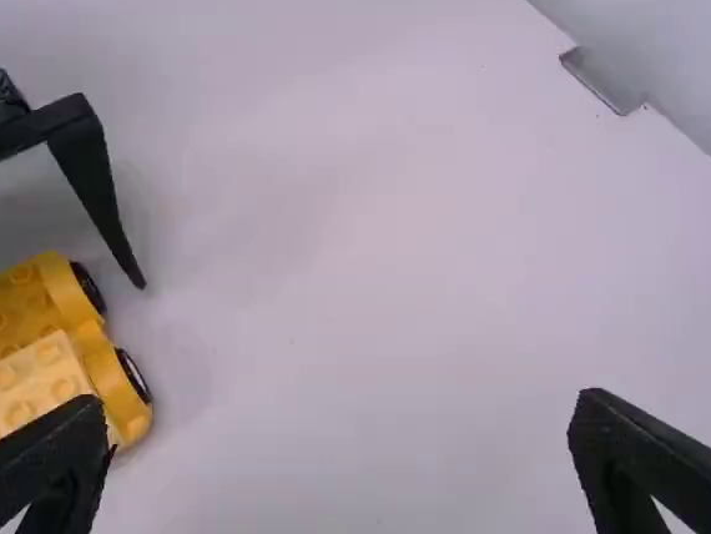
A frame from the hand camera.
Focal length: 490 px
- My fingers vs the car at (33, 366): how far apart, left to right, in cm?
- 11.5 centimetres left.
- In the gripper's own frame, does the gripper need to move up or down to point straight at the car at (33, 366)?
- Down.
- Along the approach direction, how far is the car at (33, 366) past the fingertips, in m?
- Roughly 0.071 metres.
